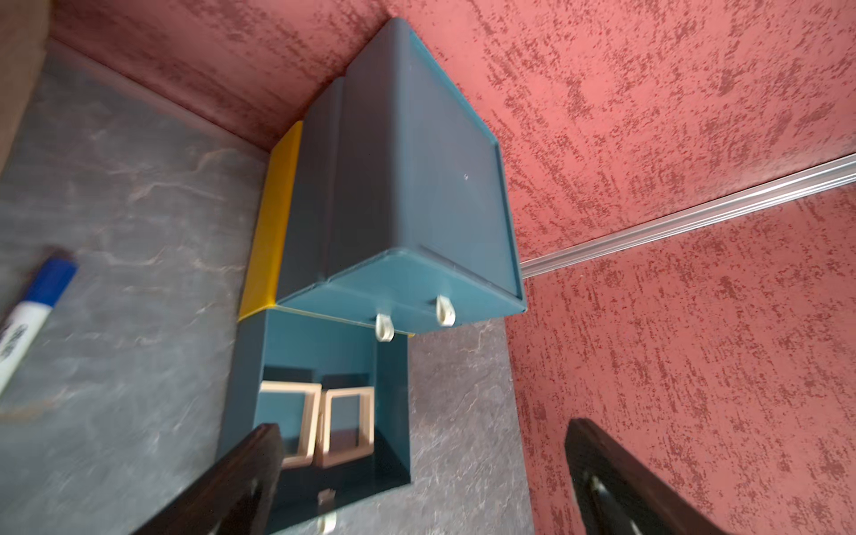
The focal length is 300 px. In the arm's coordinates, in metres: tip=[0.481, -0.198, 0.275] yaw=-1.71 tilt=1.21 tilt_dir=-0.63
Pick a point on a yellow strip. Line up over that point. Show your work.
Yellow strip: at (269, 240)
Where the gripper would land: (170, 439)
Offset right in the picture ≈ 0.012 m
Offset up in the picture ≈ 0.159 m
Picture right, in the arm's axes = (cos(yaw), sin(yaw)) = (cos(-1.71), sin(-1.71)) = (-0.139, -0.990)
Picture up, in the arm's axes = (-sin(yaw), cos(yaw)) = (0.990, -0.139)
Move = offset right * picture right + offset up * picture up = 0.012 * (-0.139, -0.990) + 0.159 * (0.990, -0.139) = (0.156, -0.034) m
New position = tip + move = (0.481, -0.198) + (0.156, -0.034) = (0.637, -0.232) m
Distance to move = sqrt(0.156^2 + (-0.034)^2) = 0.160 m
Already lined up (within 0.02 m)? 0.160 >= 0.02, so no
